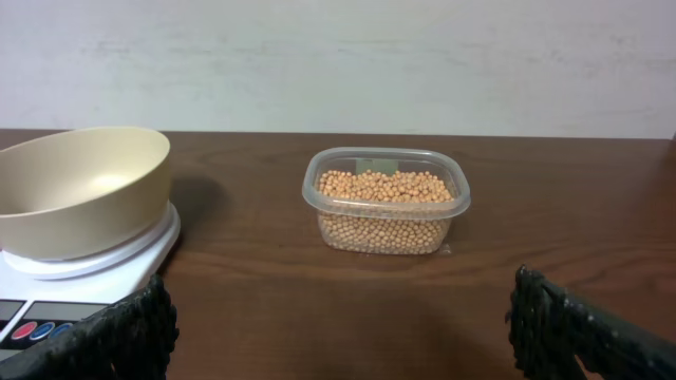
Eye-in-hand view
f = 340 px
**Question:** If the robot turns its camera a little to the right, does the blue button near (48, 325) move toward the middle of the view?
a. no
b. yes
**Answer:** a.

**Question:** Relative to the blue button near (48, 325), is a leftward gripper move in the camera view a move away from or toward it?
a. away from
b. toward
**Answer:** b.

